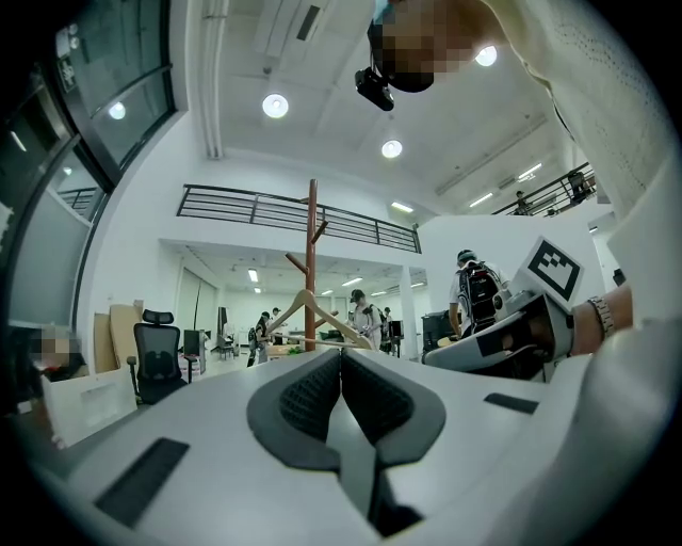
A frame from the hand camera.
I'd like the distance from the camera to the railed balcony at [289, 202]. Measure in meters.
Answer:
Somewhere near 3.59 m.
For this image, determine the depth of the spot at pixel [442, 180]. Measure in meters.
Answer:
About 5.18 m.
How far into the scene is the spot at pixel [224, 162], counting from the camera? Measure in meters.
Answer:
Estimated at 3.17 m.
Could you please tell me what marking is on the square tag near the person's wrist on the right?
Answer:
A black-and-white blocky marker pattern
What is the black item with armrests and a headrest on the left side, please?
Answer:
An office chair
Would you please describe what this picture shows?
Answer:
A wide fisheye view from a gripper shows its dark jaws in front of a wooden hanger and a brown post, in a bright white two-level room with several people.
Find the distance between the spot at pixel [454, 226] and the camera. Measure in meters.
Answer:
I'd say 4.01 m.
